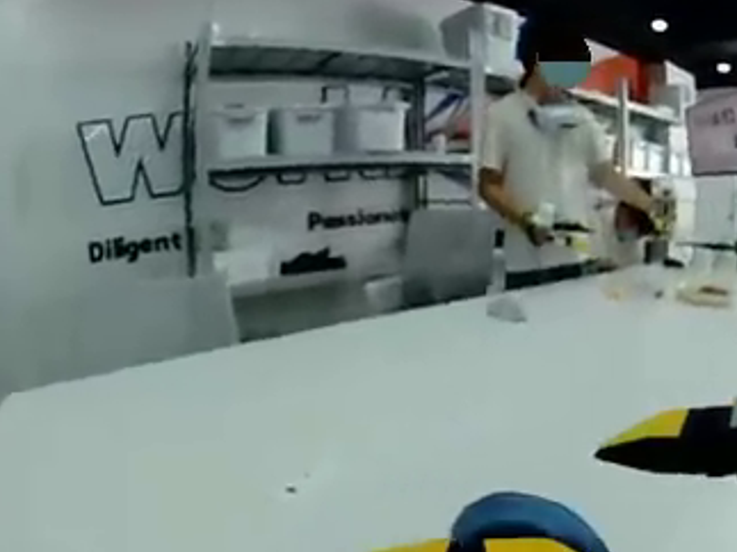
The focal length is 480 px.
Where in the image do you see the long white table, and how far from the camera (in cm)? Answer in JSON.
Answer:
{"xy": [172, 480], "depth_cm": 50.5}

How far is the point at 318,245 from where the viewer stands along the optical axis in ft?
9.598

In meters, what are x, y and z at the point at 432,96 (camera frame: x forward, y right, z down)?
(3.192, 0.405, -1.249)

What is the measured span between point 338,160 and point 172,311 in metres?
1.308

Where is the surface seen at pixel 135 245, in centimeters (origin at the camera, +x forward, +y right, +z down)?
(238.9, -125.7, -18.4)

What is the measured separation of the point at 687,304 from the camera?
1.105 m

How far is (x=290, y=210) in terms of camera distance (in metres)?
2.823

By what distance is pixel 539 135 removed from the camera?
60.22 inches

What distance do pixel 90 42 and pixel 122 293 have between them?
1.904m

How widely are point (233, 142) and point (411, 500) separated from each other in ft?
6.348

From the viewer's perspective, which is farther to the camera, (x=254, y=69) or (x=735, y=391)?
(x=254, y=69)

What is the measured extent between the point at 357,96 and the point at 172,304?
2.237 m

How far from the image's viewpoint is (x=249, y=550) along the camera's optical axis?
379 millimetres

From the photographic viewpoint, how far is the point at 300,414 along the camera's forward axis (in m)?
0.674

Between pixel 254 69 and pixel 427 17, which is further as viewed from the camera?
pixel 427 17

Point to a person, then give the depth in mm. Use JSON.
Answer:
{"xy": [537, 160], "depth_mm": 1536}

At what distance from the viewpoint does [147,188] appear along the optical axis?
2390 mm

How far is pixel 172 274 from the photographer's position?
8.223 feet

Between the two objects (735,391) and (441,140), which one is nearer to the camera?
(735,391)
